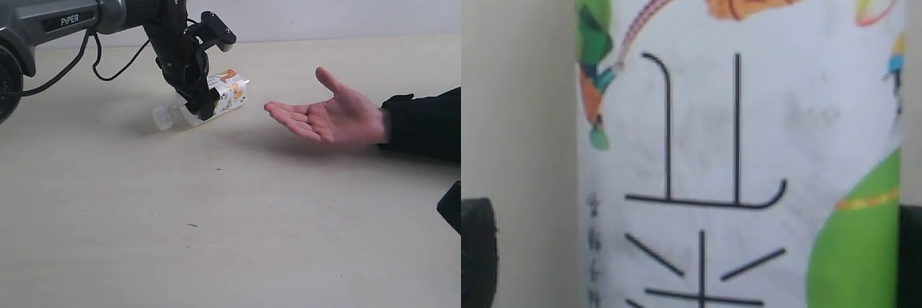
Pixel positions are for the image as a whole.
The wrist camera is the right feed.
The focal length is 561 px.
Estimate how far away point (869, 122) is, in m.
0.093
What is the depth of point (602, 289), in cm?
10.2
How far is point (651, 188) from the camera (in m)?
0.096
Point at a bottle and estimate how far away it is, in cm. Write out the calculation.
Position in the image: (741, 131)
Endpoints: (578, 117), (901, 117)
Span in the image = 901 − 578 = 323 px
Actual span ≈ 5.7 cm
Depth = focal length × actual span ÷ span in the image = 561 × 5.7 ÷ 323 = 9.9 cm
